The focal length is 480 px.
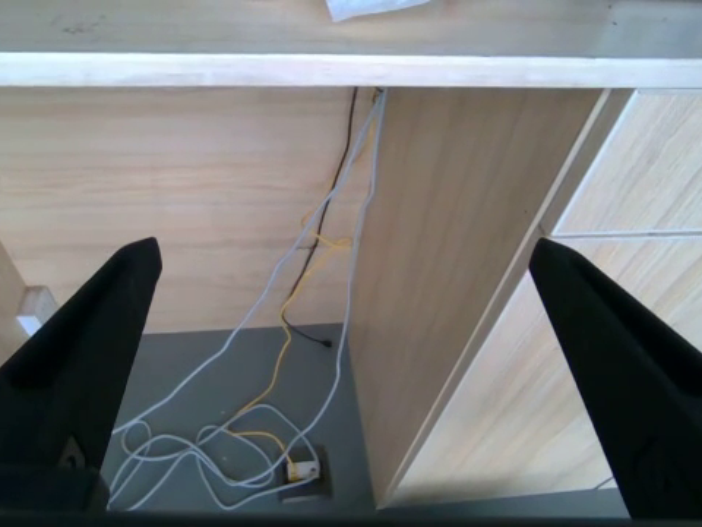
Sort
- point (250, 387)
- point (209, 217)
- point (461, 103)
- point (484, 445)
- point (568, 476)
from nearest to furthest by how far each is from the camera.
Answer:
1. point (461, 103)
2. point (484, 445)
3. point (568, 476)
4. point (209, 217)
5. point (250, 387)

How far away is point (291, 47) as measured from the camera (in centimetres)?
28.7

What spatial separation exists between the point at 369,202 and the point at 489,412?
1.511 feet

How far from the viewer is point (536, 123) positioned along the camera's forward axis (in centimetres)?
42.9

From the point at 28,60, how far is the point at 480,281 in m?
0.432

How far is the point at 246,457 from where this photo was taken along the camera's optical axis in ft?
3.451

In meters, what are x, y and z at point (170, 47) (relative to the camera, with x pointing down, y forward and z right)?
(-0.123, 0.277, -0.103)

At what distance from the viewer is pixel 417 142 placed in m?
0.694

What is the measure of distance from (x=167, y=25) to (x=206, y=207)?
0.679 meters

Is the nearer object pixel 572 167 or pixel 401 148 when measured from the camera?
pixel 572 167

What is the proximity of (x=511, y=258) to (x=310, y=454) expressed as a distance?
2.530ft

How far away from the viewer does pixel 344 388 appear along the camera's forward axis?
3.846ft

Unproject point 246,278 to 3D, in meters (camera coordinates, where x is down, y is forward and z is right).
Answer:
(0.038, 1.115, -0.240)

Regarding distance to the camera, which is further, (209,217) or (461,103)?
(209,217)

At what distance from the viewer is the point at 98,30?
0.282 m

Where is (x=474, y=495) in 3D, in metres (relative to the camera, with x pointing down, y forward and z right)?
(0.421, 0.900, 0.223)

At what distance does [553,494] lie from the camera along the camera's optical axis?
0.912 metres

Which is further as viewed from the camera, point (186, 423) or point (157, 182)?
point (186, 423)

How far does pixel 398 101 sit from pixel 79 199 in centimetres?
61.2

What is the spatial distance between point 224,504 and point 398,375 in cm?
50.7

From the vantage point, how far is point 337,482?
3.412 ft

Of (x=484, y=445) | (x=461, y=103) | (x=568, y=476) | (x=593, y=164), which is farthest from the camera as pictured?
(x=568, y=476)

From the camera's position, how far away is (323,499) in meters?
1.015
